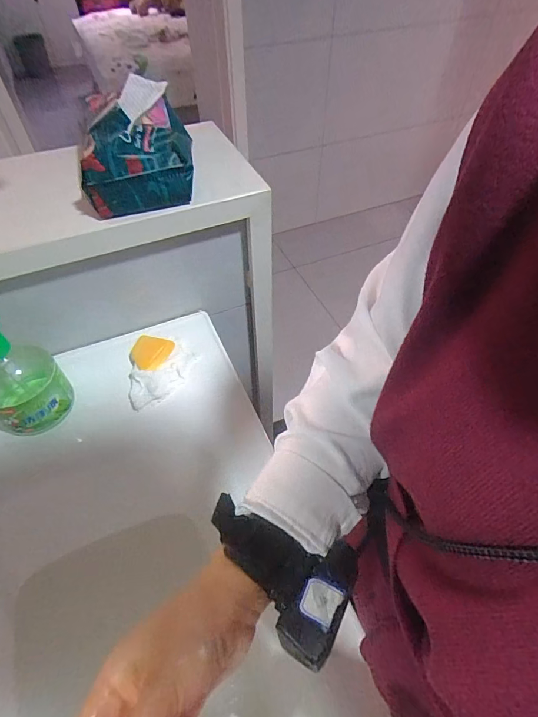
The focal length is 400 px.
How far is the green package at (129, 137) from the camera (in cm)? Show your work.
Opposite edges: (132, 74), (132, 215)
Physical span ≈ 16.6 cm
Span in pixels = 215 − 74 = 141 px
Depth = focal length × physical span ÷ span in pixels = 400 × 16.6 ÷ 141 = 47.1 cm
